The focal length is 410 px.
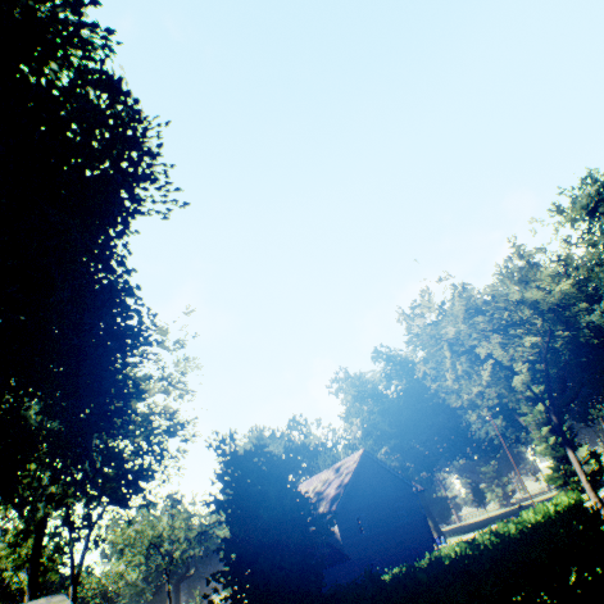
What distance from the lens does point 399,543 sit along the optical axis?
3368 centimetres

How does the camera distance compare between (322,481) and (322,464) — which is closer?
(322,481)

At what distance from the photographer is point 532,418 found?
2028 inches

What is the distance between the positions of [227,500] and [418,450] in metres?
66.2

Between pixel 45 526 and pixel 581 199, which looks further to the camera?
pixel 581 199

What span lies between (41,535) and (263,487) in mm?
25603

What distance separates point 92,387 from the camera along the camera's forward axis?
15.7 metres

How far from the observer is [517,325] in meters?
30.9

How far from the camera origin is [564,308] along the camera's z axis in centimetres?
3371

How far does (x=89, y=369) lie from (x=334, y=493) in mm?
25328

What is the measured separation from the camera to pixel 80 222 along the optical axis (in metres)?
10.4

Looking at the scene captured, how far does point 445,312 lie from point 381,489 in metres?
17.9

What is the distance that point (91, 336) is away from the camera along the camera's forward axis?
16.2m

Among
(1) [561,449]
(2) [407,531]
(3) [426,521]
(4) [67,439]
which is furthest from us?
(1) [561,449]

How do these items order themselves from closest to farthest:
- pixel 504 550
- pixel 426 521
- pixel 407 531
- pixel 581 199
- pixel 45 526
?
1. pixel 504 550
2. pixel 45 526
3. pixel 407 531
4. pixel 426 521
5. pixel 581 199

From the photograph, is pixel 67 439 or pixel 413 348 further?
pixel 413 348

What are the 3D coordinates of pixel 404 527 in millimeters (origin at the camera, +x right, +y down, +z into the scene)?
(9202, 20294, 34921)

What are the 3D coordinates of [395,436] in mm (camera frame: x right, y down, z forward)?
(18013, 26001, 76008)

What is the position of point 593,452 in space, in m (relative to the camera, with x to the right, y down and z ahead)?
(37.35, 19.32, 48.93)

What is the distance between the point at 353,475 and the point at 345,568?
23.7 feet

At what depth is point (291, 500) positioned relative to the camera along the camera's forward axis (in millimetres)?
12985

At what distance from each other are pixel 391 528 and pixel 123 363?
27.2 meters

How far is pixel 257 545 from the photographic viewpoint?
12.1 m
